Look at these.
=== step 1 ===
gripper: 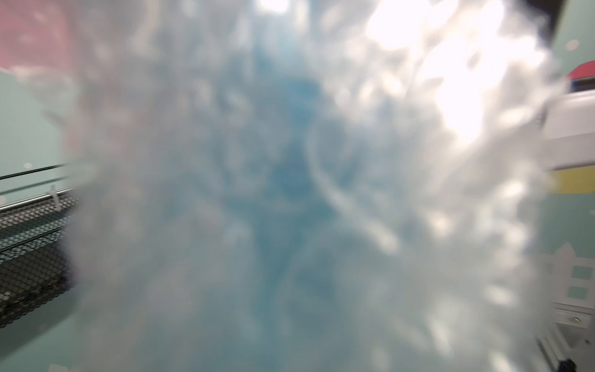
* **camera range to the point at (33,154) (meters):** 0.377
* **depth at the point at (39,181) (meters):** 0.379
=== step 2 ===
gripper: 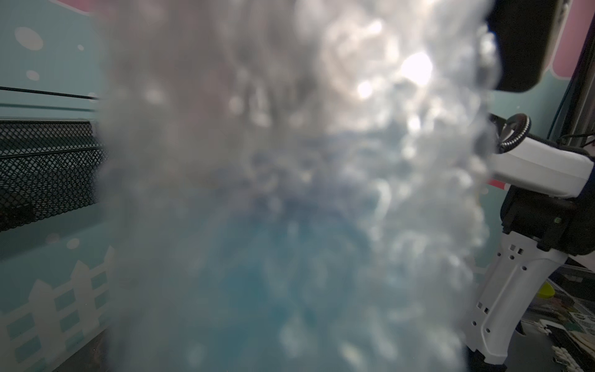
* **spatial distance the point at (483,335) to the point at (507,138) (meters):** 0.307
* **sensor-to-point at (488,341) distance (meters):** 0.339
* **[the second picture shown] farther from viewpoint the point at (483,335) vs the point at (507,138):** point at (483,335)
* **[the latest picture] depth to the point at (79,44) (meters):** 0.411
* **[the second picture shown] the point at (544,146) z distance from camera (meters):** 0.255
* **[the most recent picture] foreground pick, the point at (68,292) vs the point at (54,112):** point at (54,112)
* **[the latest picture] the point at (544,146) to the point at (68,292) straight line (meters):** 0.863
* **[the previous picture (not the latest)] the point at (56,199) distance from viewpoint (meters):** 0.370
